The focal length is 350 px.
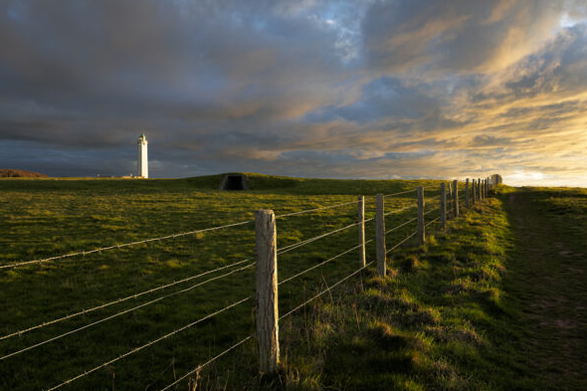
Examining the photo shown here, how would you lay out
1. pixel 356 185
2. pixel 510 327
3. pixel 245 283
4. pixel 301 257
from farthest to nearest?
pixel 356 185
pixel 301 257
pixel 245 283
pixel 510 327

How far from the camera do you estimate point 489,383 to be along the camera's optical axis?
456 cm

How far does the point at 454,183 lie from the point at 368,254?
9252 millimetres

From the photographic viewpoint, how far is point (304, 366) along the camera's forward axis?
4.56 meters

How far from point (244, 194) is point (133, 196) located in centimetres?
1045

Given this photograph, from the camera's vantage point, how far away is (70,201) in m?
29.1

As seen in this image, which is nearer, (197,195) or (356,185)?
(197,195)

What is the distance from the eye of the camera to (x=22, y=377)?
5.45 meters

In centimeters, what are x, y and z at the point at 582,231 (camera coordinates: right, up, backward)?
(1224, -152, -1445)

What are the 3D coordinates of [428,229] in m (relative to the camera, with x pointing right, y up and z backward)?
(6.19, -1.55, -15.93)

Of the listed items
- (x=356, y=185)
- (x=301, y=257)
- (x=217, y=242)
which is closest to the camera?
(x=301, y=257)

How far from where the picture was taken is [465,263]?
10051mm

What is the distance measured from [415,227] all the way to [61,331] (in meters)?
14.3

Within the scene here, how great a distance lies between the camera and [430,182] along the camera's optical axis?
5625 cm

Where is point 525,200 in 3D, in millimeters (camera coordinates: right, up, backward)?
(20704, -454, -30570)

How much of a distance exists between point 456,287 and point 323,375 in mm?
4770

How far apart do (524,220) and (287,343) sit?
19003 millimetres

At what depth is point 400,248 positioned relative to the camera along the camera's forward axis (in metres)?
12.5

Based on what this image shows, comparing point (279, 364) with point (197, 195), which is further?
point (197, 195)

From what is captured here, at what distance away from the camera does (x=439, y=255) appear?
35.1 ft

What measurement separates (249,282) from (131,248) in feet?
20.8

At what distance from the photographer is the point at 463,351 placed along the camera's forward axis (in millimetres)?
5154
